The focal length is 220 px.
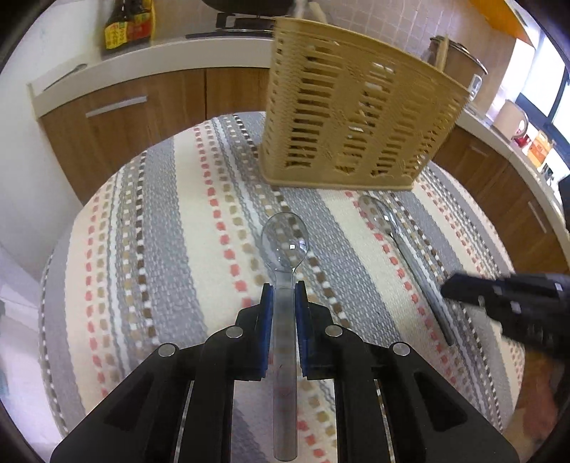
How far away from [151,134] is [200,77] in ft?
0.485

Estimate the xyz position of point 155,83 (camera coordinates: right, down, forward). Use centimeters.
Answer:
(-21.4, -25.4, 24.9)

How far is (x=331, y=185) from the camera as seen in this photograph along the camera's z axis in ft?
0.672

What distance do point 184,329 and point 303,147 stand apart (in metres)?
0.162

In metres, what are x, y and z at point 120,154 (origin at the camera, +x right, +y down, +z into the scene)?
(-0.343, -0.171, 0.342)

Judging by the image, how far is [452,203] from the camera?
0.240 m

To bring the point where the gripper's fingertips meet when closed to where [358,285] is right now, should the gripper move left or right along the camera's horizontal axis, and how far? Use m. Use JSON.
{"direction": "right", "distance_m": 0.056}

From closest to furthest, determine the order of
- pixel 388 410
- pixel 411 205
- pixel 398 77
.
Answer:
pixel 388 410 → pixel 398 77 → pixel 411 205

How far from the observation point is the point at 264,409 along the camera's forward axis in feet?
0.334

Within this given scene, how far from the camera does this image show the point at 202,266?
0.147m

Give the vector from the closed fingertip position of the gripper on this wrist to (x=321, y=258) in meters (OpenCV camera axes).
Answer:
(0.029, -0.018, 0.035)

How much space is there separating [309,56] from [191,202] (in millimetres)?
147

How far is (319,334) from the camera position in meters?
0.078

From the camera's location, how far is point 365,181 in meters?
0.207

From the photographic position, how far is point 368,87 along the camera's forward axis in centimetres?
12.0

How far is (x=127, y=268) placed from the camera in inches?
5.29

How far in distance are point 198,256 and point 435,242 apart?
227 millimetres

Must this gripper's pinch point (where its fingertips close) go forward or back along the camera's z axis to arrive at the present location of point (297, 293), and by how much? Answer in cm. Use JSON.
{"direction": "back", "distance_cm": 2.0}

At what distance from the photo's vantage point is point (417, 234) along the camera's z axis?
0.638 ft

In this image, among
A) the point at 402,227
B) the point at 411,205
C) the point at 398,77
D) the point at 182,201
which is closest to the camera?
the point at 398,77

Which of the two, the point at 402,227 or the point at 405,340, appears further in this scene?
the point at 402,227

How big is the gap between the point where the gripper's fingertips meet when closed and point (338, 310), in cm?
4.3

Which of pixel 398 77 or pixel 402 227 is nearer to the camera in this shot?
pixel 398 77

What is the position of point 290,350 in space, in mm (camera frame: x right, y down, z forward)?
(3, 63, 108)

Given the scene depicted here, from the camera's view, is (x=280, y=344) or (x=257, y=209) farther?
(x=257, y=209)

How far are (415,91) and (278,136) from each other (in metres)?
0.118

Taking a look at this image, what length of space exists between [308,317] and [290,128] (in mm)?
132
